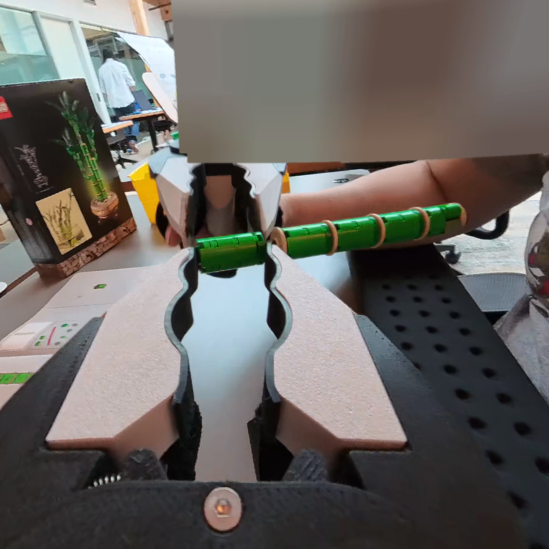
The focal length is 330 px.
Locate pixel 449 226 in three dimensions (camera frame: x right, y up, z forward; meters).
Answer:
(0.091, 0.026, 0.190)

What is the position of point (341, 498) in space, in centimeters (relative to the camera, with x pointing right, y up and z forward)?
(1.0, -3.5, 5.3)

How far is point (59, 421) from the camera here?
0.201 ft

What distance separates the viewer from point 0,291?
453 millimetres

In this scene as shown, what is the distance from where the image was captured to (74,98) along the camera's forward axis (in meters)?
0.479

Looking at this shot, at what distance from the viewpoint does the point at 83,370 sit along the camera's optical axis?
2.85 inches

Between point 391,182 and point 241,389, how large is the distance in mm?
274

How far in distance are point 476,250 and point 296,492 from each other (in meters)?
2.047

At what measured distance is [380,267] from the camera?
1.241 feet

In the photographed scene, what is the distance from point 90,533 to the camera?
4.4 centimetres

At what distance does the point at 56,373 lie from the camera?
7.1 cm

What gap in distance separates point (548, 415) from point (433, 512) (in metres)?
0.217

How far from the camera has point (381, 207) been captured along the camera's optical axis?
1.228ft

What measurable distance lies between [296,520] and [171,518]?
0.018 m

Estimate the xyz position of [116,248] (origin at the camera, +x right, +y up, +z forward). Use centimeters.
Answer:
(-28.4, 4.7, 55.8)

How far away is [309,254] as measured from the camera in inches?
6.42
